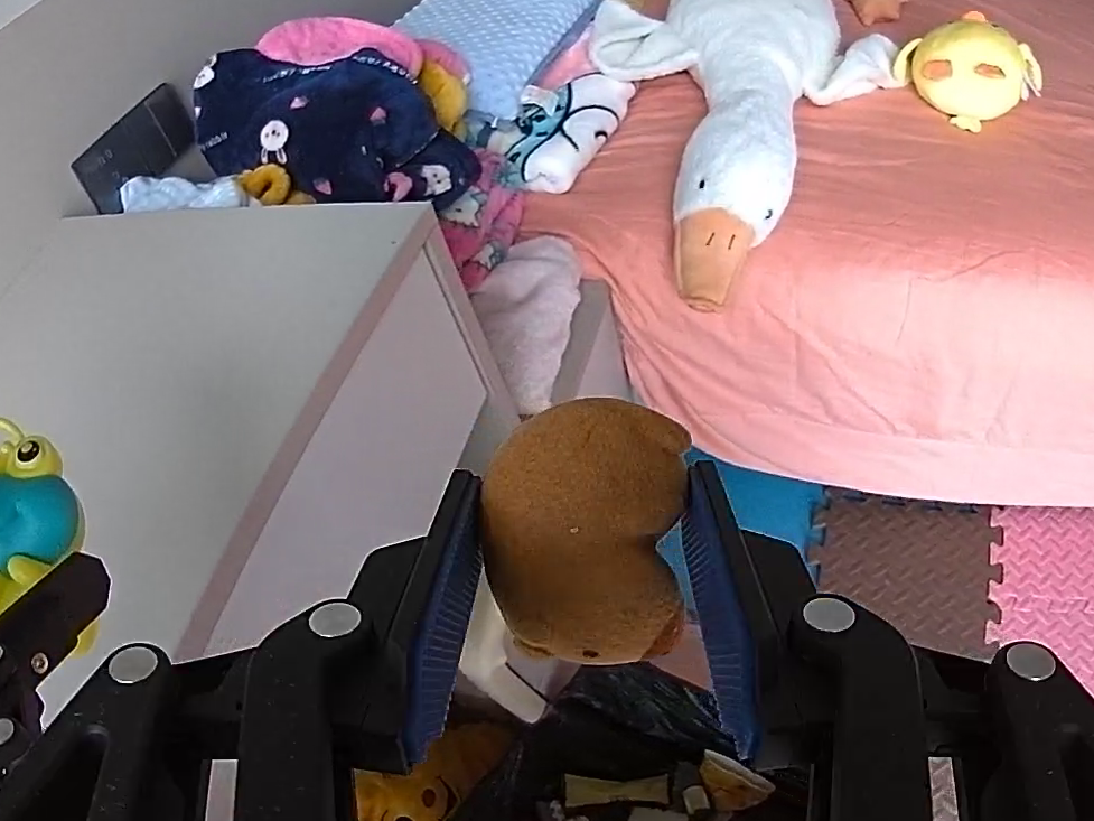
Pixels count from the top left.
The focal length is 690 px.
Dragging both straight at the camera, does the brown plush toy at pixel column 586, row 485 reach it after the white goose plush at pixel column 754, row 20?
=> no
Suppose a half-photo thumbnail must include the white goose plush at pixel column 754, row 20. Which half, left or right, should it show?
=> right
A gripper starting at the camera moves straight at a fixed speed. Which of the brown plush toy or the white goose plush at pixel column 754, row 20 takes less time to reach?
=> the brown plush toy
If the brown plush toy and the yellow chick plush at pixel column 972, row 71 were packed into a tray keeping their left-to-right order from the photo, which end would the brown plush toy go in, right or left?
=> left
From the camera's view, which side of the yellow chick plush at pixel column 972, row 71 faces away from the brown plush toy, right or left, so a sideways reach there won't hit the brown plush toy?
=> right
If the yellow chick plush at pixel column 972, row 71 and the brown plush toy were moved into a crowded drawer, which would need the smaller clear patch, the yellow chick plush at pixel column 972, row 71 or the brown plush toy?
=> the brown plush toy
